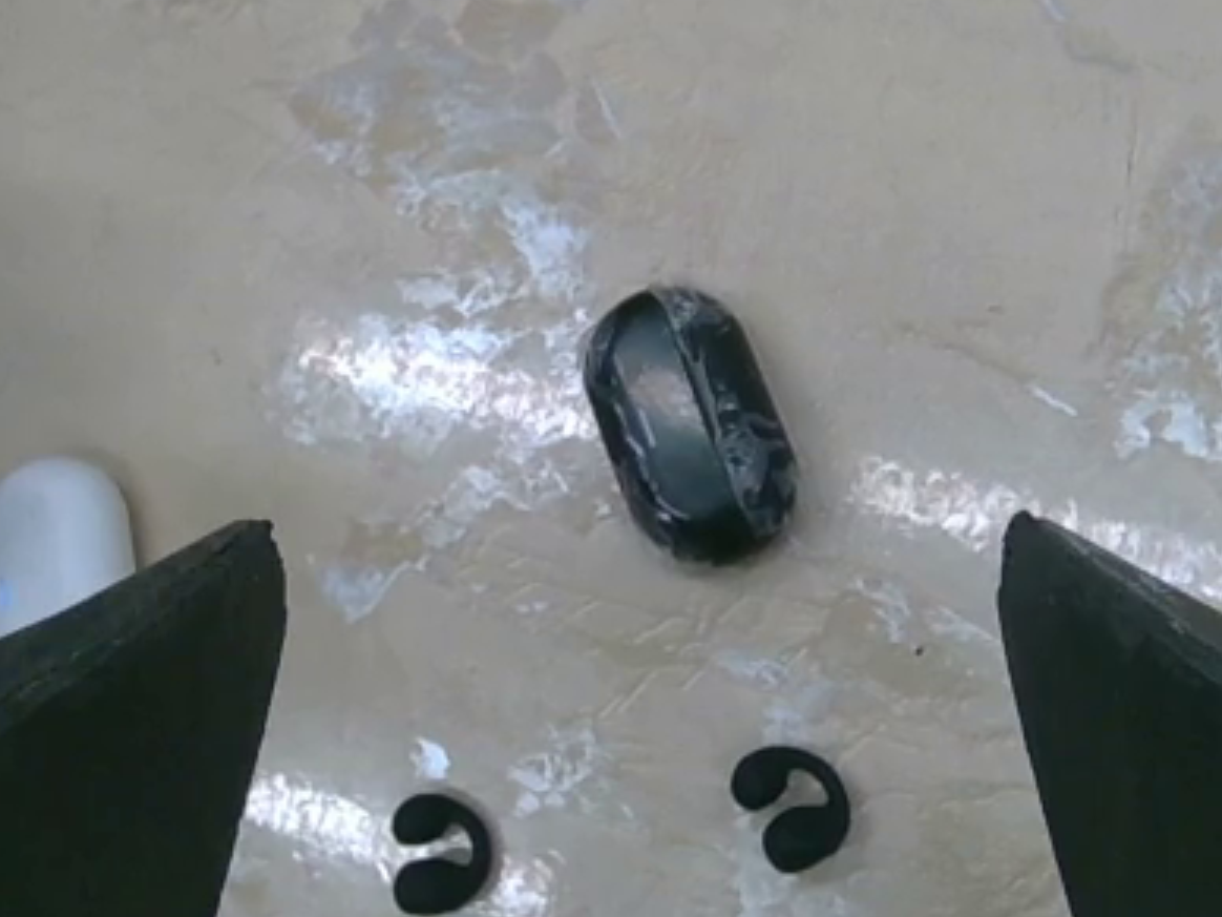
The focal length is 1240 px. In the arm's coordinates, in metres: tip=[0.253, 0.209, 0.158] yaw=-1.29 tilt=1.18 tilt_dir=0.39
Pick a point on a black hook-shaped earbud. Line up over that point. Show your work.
Black hook-shaped earbud: at (807, 833)
Spot straight below the gripper: (800, 653)
Error right in the image ≈ 0.001 m
Error up in the image ≈ -0.039 m
Image right, in the arm's axes = (cos(yaw), sin(yaw)) = (cos(-1.29), sin(-1.29)) = (0.277, -0.961)
Image up, in the arm's axes = (-sin(yaw), cos(yaw)) = (0.961, 0.277)
Move = error right × image right + error up × image up = 0.001 × (0.277, -0.961) + (-0.039) × (0.961, 0.277) = (-0.037, -0.012) m
Goal = tip + move = (0.253, 0.209) + (-0.037, -0.012) = (0.216, 0.197) m
Distance to move = √((-0.037)² + (-0.012)²) = 0.039 m
Lined up to begin with (within 0.02 m)? 0.039 ≥ 0.02, so no
